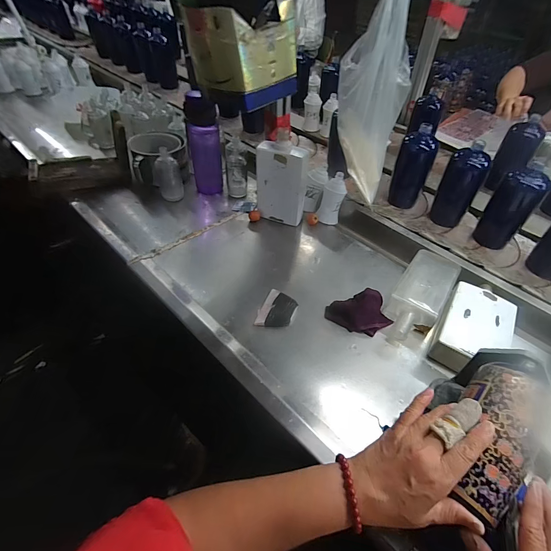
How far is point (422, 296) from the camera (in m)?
0.565
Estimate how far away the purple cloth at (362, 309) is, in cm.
55.0
